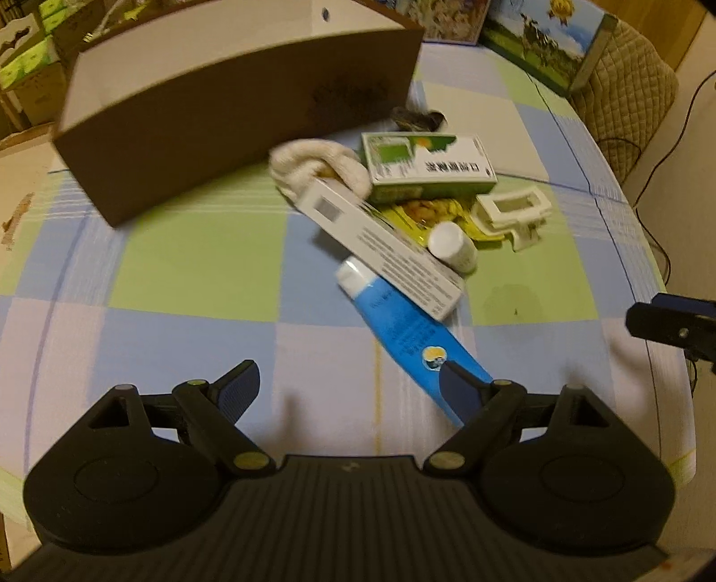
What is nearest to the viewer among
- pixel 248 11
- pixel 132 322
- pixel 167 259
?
pixel 132 322

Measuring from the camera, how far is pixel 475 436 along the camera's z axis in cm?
6.8

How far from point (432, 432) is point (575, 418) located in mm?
146

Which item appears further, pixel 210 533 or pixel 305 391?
pixel 305 391

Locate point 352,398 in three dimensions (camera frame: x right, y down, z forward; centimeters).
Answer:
(0.2, 7.7, 21.4)

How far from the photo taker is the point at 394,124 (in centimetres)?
34.7

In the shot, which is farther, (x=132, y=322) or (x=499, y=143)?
(x=499, y=143)

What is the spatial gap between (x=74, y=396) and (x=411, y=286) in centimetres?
27.5

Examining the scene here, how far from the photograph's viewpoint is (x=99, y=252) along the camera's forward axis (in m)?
0.245

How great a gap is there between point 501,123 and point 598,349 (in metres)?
0.307

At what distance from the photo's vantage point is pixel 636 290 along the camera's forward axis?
0.922 ft

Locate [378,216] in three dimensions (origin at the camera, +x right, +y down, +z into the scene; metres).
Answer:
(0.020, -0.047, 0.231)

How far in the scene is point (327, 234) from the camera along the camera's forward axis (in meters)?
0.273

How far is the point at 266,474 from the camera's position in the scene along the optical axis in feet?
0.190

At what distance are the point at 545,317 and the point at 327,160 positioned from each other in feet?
0.738

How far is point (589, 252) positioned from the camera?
0.296 m

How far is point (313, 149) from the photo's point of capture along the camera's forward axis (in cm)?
24.1

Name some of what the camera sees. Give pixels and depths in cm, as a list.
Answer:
- blue tube [407,331]: 22.5 cm
- green-and-white medicine box [429,165]: 26.4 cm
- brown cardboard box [215,116]: 23.2 cm
- white plastic clip [509,211]: 28.5 cm
- long white carton [385,250]: 21.6 cm
- yellow snack packet [429,211]: 26.6 cm
